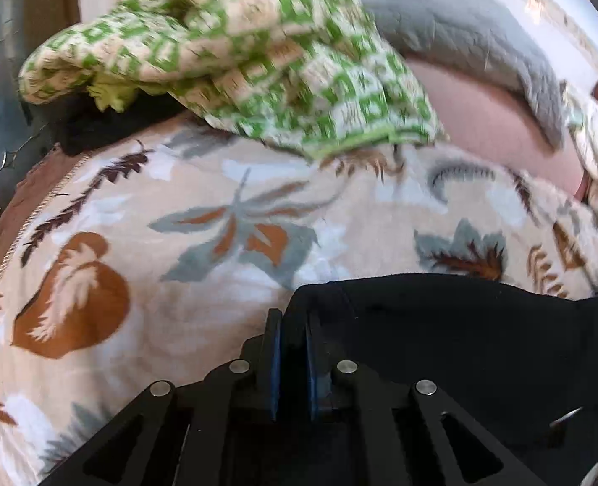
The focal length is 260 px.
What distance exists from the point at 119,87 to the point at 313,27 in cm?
25.7

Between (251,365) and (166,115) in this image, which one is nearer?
(251,365)

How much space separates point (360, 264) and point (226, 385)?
152 millimetres

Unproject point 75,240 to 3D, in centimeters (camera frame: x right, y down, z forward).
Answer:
(-19.4, -0.4, 16.3)

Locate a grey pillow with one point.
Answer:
(465, 29)

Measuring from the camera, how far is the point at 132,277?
169 millimetres

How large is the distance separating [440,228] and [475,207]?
0.10 m

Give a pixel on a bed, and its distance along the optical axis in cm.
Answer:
(145, 209), 21.8 cm

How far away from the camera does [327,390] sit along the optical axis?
6.7 centimetres

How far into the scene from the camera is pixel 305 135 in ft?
0.93

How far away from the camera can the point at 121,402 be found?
10.9cm

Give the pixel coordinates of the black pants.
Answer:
(452, 323)

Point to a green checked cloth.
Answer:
(238, 45)

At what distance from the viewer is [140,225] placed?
0.20m

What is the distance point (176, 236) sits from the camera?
0.662 feet

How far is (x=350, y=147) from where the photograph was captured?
0.29m

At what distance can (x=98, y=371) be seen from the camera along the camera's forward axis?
0.11 m

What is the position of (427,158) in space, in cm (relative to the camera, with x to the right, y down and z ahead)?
(19.5, -12.8, 34.4)

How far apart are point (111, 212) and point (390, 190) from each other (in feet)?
0.95

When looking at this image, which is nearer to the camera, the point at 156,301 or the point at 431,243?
the point at 156,301

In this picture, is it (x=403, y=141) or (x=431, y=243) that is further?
(x=403, y=141)
